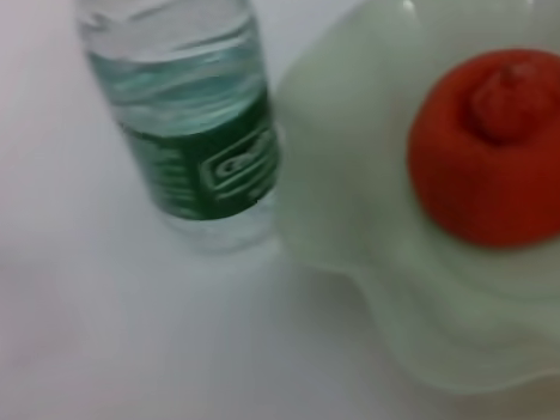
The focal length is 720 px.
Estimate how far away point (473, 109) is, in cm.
29.0
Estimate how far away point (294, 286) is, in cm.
30.7
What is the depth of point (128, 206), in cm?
33.8
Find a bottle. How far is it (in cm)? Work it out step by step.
Position in the image: (187, 86)
Endpoints: (96, 80), (262, 51)
Apparent span = √((262 - 96)² + (80 - 51)²) = 169 px
True span ≈ 5.7 cm
Distance = focal length × true span / apparent span = 720 × 5.7 / 169 = 24.3 cm
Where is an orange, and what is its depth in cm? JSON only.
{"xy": [511, 147], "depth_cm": 27.8}
